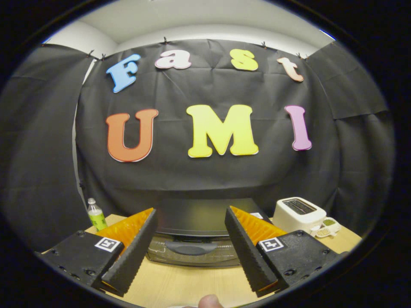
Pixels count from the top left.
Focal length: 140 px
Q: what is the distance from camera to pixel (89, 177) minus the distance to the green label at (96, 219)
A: The gap is 31.0 centimeters.
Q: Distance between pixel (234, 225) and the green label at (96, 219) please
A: I'd say 54.2 centimeters.
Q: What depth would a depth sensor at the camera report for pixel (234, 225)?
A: 11.0 centimeters.
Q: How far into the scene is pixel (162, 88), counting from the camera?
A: 72.4 centimeters.
